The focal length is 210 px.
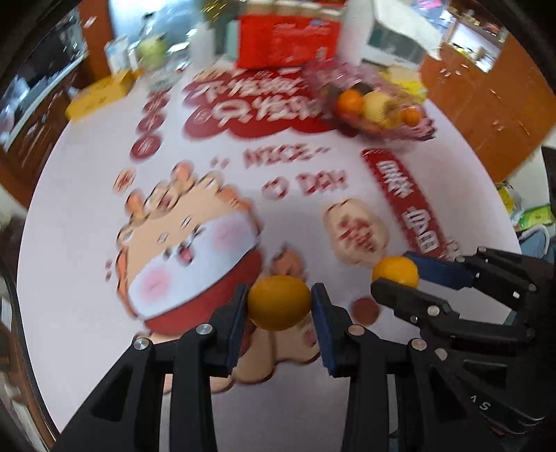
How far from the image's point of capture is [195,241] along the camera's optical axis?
0.695 feet

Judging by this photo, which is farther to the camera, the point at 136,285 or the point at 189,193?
the point at 189,193

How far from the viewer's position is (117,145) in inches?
10.14

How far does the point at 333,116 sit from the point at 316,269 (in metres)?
0.280

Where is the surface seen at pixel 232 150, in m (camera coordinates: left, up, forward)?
(0.059, 0.115, 0.268)

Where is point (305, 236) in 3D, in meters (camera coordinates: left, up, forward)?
(-0.031, -0.001, 0.229)

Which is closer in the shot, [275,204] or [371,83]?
[275,204]

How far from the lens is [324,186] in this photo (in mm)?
259

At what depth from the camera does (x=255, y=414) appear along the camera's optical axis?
14.9 cm

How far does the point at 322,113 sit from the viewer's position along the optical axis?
0.330m

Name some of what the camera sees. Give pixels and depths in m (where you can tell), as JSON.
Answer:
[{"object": "small round yellow-orange citrus fruit", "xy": [279, 301], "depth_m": 0.102}, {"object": "pink translucent fruit dish", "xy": [417, 130]}, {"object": "pale yellow rounded fruit", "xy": [377, 106], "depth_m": 0.241}, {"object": "red printed carton", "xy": [286, 42]}]

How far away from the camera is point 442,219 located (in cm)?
26.9

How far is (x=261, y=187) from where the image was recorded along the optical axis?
0.247 metres

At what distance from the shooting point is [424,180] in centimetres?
29.9

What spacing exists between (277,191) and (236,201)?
49 millimetres

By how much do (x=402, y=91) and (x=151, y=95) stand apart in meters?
0.538

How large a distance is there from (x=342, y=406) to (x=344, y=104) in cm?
36.5

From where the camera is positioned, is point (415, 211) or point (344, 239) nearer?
point (344, 239)
